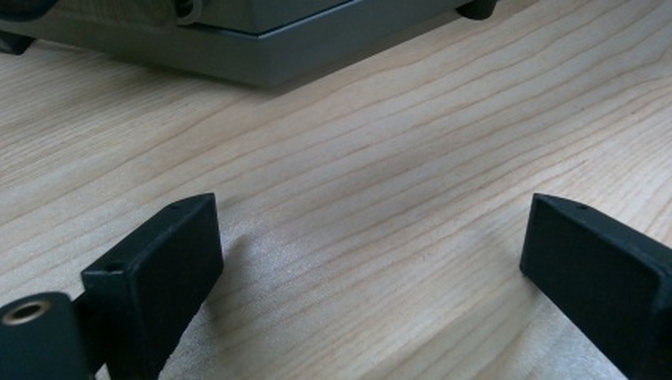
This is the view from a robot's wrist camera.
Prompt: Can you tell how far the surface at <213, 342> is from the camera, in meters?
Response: 0.105 m

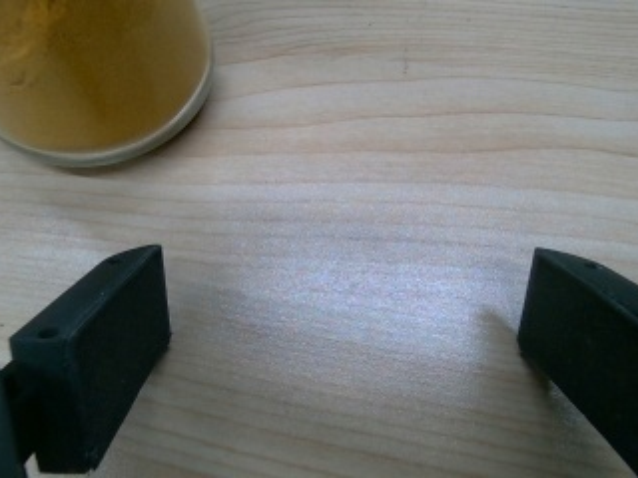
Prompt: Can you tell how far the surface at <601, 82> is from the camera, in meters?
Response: 0.088 m

